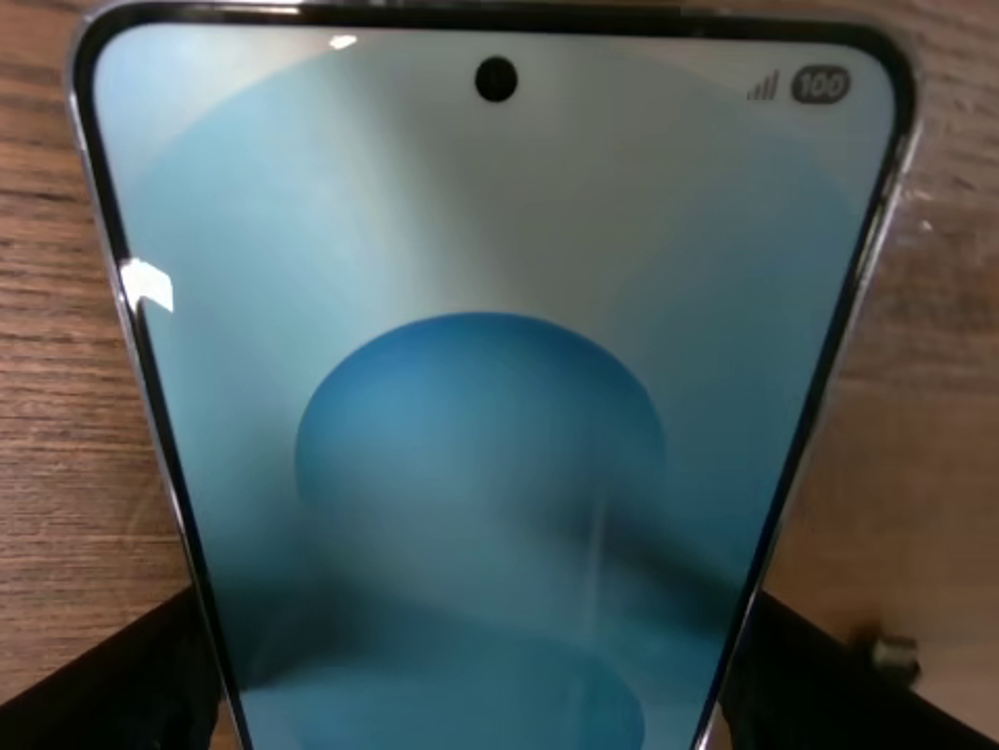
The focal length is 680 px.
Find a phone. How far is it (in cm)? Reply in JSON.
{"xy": [492, 226], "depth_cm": 6.6}
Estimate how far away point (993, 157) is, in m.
0.09
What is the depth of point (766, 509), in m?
0.08
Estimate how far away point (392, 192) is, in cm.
6.4
